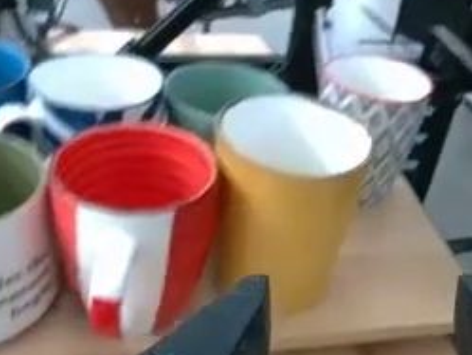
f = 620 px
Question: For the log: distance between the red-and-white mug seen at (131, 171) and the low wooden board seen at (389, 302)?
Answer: 19.7 centimetres.

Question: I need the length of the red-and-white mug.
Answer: 11.9 centimetres.

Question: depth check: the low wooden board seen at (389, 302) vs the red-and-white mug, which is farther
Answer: The low wooden board.

